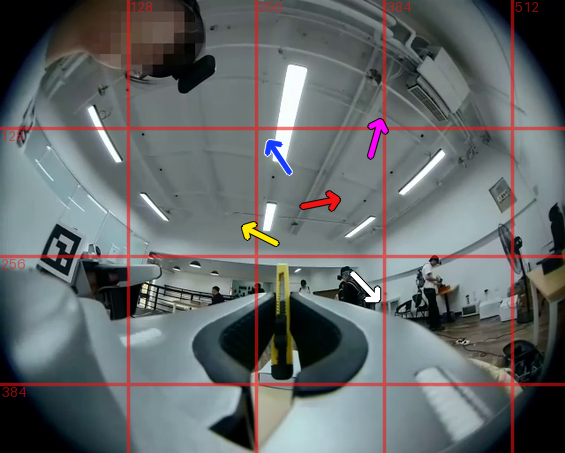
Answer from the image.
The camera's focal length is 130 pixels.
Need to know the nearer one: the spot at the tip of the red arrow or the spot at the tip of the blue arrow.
Between the spot at the tip of the red arrow and the spot at the tip of the blue arrow, the one that comes first in depth is the spot at the tip of the blue arrow.
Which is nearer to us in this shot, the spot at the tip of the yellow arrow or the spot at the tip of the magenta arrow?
Of the two, the spot at the tip of the yellow arrow and the spot at the tip of the magenta arrow, the one nearest the camera is the spot at the tip of the magenta arrow.
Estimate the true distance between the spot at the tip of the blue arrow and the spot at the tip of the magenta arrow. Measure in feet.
The spot at the tip of the blue arrow and the spot at the tip of the magenta arrow are 7.0 ft apart.
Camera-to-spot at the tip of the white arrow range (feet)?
From the lens, the spot at the tip of the white arrow is about 13.0 ft away.
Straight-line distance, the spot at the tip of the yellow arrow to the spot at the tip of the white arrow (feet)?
The direct distance between the spot at the tip of the yellow arrow and the spot at the tip of the white arrow works out to 18.8 ft.
